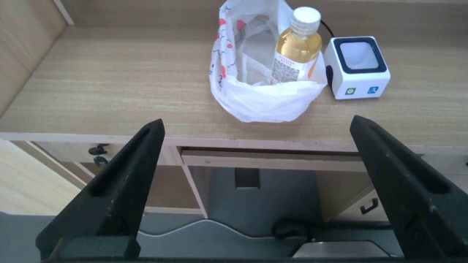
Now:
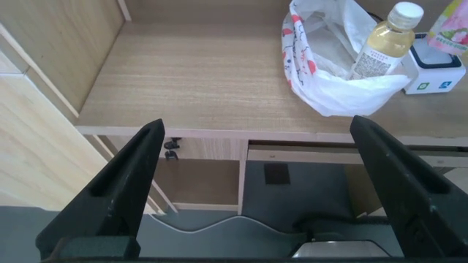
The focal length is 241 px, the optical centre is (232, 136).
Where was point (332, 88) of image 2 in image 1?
[241, 94]
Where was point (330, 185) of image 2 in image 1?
[300, 188]
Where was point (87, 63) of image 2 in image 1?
[12, 68]
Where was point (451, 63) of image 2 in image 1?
[377, 68]
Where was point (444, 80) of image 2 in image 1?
[371, 85]
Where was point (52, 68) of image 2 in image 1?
out of view
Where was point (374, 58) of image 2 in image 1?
[283, 63]
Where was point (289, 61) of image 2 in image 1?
[213, 65]
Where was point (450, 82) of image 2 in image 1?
[377, 88]
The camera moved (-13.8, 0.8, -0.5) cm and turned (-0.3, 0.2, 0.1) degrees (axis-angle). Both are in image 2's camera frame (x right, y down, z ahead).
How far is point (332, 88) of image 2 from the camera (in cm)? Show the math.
Same point in image 1: (241, 94)
Lens distortion: small
With the camera's turn undone = (241, 94) rotated by (0.3, -0.2, -0.1) degrees = (240, 93)
Shift in x = 240 - 332 = -92 px
Pixels from centre = 240 - 232 = 8 px
Depth = (focal length × move right - pixels from centre × move ahead) / shift = (241 × (-13.8) - 8 × (-0.5)) / (-92) = (-3325.8 - (-4)) / (-92) = -3321.8 / (-92) = 36.1 cm
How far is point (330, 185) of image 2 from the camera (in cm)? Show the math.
Same point in image 1: (300, 188)
Lens distortion: small
With the camera's turn undone = (300, 188) rotated by (0.3, -0.2, -0.1) degrees = (299, 187)
Shift in x = 299 - 330 = -31 px
Pixels from centre = 299 - 232 = 67 px
Depth = (focal length × move right - pixels from centre × move ahead) / shift = (241 × (-13.8) - 67 × (-0.5)) / (-31) = (-3325.8 - (-33.5)) / (-31) = -3292.3 / (-31) = 106.2 cm
